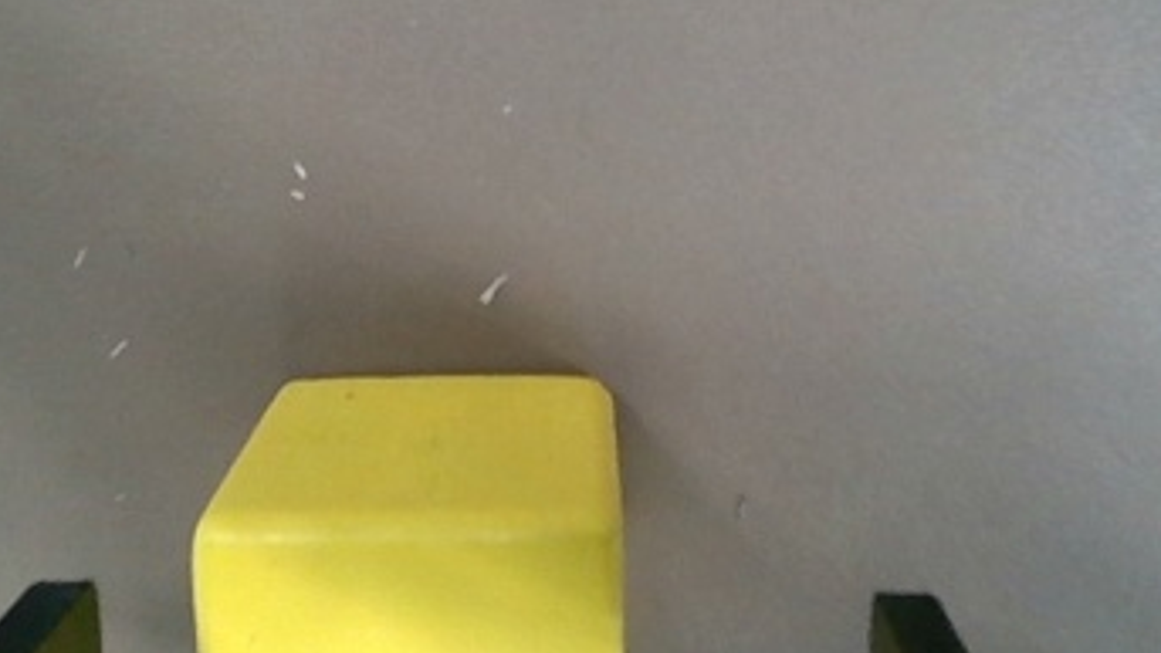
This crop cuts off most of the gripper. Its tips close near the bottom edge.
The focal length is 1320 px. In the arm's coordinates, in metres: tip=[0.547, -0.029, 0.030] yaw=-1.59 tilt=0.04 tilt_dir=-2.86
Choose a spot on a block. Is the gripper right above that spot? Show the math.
Block: pixel (407, 637)
Going straight down, the gripper lands at: (497, 624)
Error right in the image ≈ -0.010 m
Error up in the image ≈ 0.007 m
Image right, in the arm's axes = (cos(yaw), sin(yaw)) = (cos(-1.59), sin(-1.59)) = (-0.019, -1.000)
Image up, in the arm's axes = (-sin(yaw), cos(yaw)) = (1.000, -0.019)
Move = error right × image right + error up × image up = -0.010 × (-0.019, -1.000) + 0.007 × (1.000, -0.019) = (0.007, 0.010) m
Goal = tip + move = (0.547, -0.029) + (0.007, 0.010) = (0.554, -0.019) m
Length of the move = √(0.007² + 0.010²) = 0.012 m
Lined up (within 0.02 m)? 0.012 < 0.02, so yes
